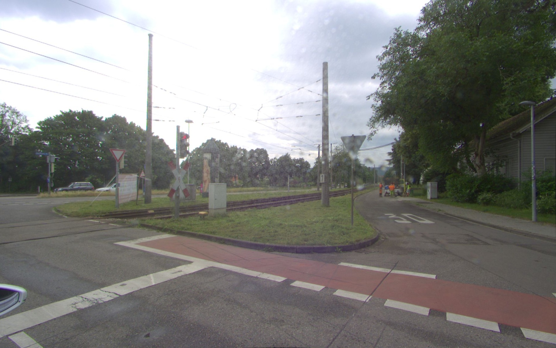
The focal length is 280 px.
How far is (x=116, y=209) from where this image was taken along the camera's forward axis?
51.4ft

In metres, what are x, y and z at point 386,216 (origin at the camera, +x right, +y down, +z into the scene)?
(5.50, 1.81, 14.50)

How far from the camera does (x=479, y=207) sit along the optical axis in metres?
16.7

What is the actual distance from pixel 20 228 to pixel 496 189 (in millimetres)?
24526

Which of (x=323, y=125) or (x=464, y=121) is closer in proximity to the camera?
(x=323, y=125)

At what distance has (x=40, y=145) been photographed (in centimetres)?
4479

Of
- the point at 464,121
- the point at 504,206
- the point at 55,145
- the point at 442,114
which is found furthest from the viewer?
the point at 55,145

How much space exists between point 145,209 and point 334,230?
12835 millimetres

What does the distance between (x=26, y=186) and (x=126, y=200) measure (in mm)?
44368

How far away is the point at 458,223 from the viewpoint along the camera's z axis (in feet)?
39.0

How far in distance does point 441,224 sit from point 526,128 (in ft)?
38.9

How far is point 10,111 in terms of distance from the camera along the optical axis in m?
50.3

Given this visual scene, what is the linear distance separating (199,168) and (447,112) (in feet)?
195

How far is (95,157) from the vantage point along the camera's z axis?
156ft

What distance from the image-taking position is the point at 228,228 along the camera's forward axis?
8525mm

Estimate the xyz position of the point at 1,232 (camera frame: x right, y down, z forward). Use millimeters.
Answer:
(-8389, 1549, 8600)

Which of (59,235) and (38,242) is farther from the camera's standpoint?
(59,235)

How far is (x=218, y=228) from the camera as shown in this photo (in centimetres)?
852

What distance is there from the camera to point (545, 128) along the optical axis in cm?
1777

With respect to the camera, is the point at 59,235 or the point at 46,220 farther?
the point at 46,220

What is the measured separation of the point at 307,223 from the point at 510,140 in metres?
18.5

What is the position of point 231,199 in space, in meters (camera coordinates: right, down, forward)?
(-4.17, 1.71, 25.34)

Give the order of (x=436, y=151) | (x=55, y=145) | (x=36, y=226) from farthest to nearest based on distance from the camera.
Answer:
(x=55, y=145) → (x=436, y=151) → (x=36, y=226)
